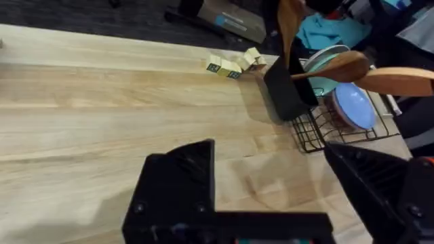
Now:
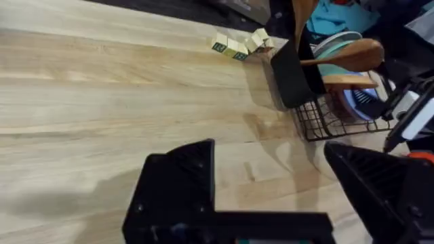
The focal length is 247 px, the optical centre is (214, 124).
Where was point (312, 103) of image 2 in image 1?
[307, 115]
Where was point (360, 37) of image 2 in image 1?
[348, 49]
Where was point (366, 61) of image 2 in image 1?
[353, 71]
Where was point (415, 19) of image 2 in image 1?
[406, 29]
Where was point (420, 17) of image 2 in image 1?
[411, 26]
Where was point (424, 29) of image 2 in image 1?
[417, 37]
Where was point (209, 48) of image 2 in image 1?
[204, 69]
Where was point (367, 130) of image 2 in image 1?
[366, 138]
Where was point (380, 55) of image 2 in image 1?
[366, 65]
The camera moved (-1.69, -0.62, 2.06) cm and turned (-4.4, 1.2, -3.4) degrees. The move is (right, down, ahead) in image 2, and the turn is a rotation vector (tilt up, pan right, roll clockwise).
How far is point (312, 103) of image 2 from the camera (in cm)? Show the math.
Match in image 1: (307, 115)
Lens distortion: small
Without the rotation = (307, 115) rotated by (4.4, -1.2, 3.4) degrees = (303, 101)
Parallax in x = 303 − 312 = -9 px, too small to triangulate
Depth by eye ≈ 73.4 cm
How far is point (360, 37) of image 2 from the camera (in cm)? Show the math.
Match in image 1: (348, 49)
Lens distortion: small
Without the rotation = (348, 49) rotated by (4.4, -1.2, 3.4) degrees = (349, 37)
Parallax in x = 349 − 360 = -11 px
Pixels from centre = 349 − 214 = 135 px
Depth = (focal length × move right − pixels from centre × move ahead) / parallax = (247 × (-1.69) − 135 × 2.06) / (-11) = (-417.43 − 278.1) / (-11) = -695.53 / (-11) = 63.2 cm
